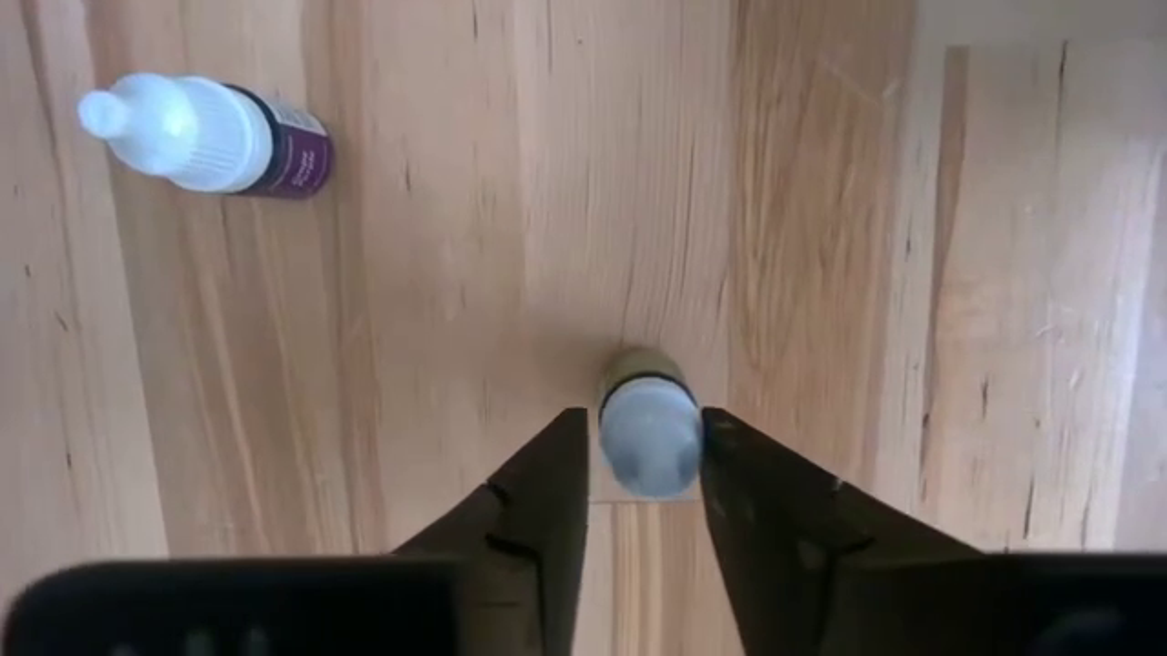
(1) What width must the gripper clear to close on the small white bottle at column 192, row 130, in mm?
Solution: I'd estimate 17 millimetres.
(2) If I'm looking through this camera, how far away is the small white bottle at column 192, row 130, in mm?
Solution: Close to 86 millimetres.
